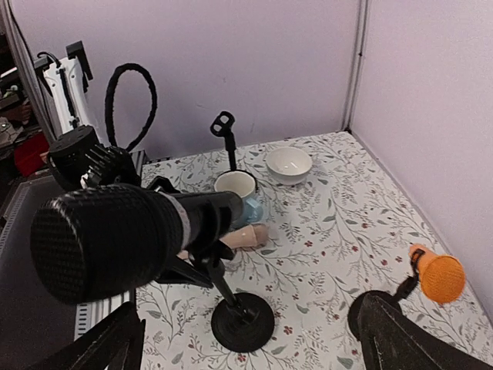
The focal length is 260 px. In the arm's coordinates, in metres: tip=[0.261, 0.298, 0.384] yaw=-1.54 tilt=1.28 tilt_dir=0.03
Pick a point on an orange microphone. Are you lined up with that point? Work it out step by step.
Orange microphone: pixel (435, 276)
Spot straight below the gripper: below the image
Gap right in the image: about 0.178 m
Gap up in the image: about 0.050 m
Image right, in the arm's axes = (cos(yaw), sin(yaw)) = (cos(-1.54), sin(-1.54)) = (0.031, -1.000)
Image up, in the arm's axes = (-sin(yaw), cos(yaw)) = (1.000, 0.031)
Move = gap right * image right + gap up * image up = 0.178 * (0.031, -1.000) + 0.050 * (1.000, 0.031) = (0.056, -0.176) m
Target = tip + move = (0.261, 0.298) + (0.056, -0.176) = (0.317, 0.122) m
Length of the move = sqrt(0.056^2 + (-0.176)^2) = 0.185 m
Lined up (within 0.02 m)? 0.185 >= 0.02, so no
